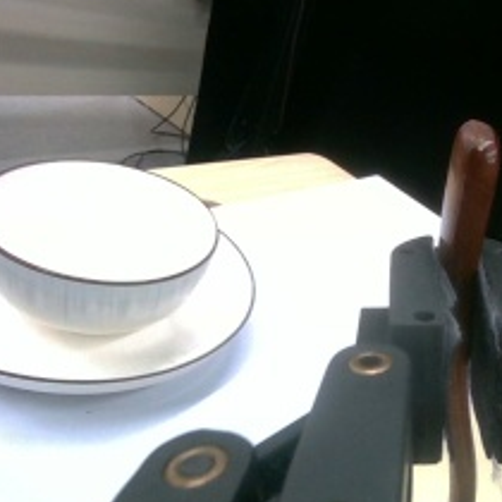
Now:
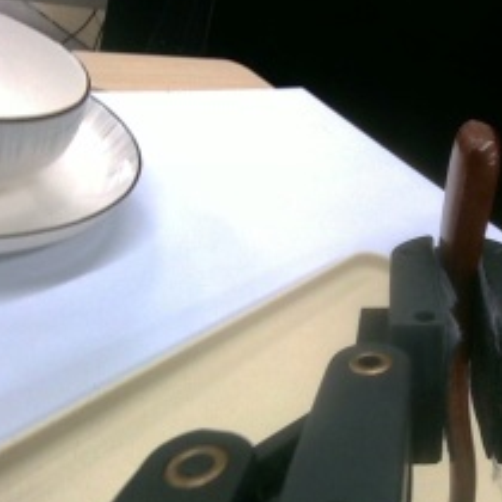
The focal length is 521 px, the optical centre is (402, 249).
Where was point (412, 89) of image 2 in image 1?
hidden
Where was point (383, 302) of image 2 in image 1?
hidden
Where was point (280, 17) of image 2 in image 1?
[349, 92]
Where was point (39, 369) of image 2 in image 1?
hidden
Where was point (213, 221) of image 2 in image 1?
[314, 326]
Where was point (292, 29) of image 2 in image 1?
[360, 103]
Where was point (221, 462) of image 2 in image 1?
on the gripper
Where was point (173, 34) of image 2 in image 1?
[253, 115]
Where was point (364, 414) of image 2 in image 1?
on the gripper
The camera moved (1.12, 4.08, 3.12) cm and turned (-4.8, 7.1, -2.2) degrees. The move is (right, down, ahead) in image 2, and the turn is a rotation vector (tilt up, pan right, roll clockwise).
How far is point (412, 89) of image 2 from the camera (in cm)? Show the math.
Match in image 1: hidden, so can't triangulate
Depth by eye ≈ 126.7 cm
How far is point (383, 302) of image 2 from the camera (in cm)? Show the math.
Match in image 1: hidden, so can't triangulate
Depth by eye ≈ 35.7 cm
